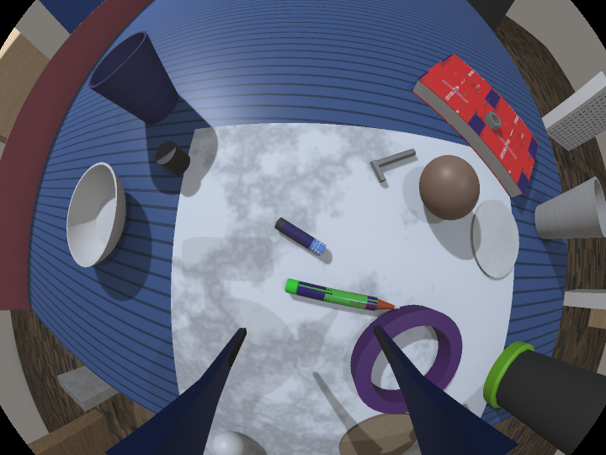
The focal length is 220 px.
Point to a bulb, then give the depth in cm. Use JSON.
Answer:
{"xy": [230, 444], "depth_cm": 12.8}

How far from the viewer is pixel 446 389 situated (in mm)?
152

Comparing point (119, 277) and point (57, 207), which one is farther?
point (57, 207)

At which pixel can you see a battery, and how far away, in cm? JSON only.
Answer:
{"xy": [300, 236], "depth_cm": 17.2}

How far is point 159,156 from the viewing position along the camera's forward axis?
170mm

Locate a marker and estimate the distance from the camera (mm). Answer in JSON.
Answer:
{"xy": [337, 296], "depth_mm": 163}

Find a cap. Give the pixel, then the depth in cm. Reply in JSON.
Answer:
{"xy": [172, 157], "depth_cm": 17.0}

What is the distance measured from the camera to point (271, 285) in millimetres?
178

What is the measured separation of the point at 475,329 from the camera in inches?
6.33

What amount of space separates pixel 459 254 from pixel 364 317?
0.368ft

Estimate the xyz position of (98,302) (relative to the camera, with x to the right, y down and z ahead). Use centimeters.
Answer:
(-26.2, 9.6, 18.2)

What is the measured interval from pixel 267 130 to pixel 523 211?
0.325m

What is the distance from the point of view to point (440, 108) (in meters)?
0.188

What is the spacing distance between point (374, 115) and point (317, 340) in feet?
0.734

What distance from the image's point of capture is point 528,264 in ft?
0.543

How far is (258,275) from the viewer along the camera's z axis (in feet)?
0.590

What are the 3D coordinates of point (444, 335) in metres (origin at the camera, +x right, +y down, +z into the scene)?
(0.122, 0.093, 0.144)

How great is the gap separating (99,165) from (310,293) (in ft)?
0.880

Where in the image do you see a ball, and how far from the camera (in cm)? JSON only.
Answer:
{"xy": [449, 187], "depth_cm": 13.4}

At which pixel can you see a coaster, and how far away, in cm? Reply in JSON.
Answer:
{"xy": [380, 436], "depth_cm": 14.5}

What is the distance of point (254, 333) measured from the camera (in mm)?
172

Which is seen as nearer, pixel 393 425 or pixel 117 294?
pixel 393 425

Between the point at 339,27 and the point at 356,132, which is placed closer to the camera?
the point at 356,132
